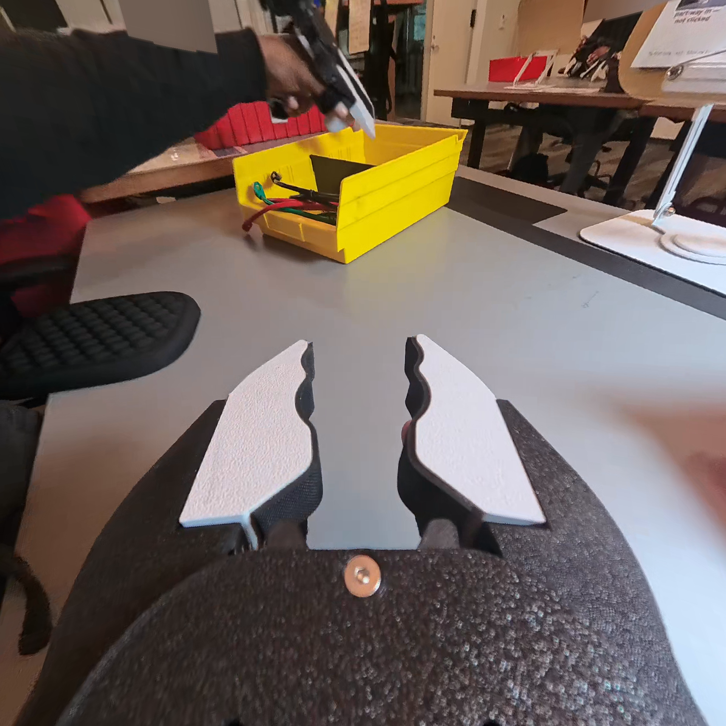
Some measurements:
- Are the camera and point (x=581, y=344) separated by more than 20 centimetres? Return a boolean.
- True
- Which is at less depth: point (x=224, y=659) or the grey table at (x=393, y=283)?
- Point (x=224, y=659) is in front.
